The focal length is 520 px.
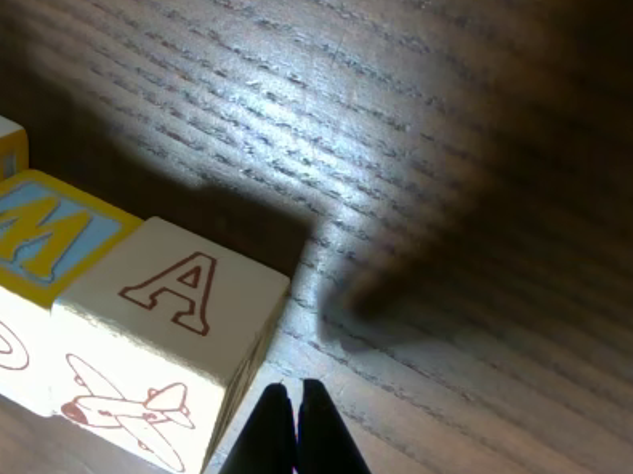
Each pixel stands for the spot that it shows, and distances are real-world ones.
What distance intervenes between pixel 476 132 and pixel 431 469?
75mm

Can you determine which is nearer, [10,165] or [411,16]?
[411,16]

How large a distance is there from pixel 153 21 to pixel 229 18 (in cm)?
1.4

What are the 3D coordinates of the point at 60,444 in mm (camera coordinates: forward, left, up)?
(157, 80, -65)

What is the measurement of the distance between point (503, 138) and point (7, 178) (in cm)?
9.0

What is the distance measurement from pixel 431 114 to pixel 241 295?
0.043 meters

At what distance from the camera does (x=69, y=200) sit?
0.099m

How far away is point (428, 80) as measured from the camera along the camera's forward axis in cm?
7.4

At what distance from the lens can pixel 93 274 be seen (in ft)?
0.271

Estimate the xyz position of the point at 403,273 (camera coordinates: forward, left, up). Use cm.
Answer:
(9.1, -1.5, -0.6)

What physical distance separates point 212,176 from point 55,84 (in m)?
0.034

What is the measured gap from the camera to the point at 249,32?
0.078 m

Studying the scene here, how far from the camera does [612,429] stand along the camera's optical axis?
0.309ft

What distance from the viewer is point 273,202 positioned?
3.60 inches

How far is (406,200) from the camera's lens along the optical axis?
84mm

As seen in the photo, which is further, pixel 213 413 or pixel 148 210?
pixel 148 210

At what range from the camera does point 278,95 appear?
8.2cm

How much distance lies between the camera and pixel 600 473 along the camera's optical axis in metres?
0.100

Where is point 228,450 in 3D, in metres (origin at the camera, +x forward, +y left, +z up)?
(0.132, 0.023, -0.055)
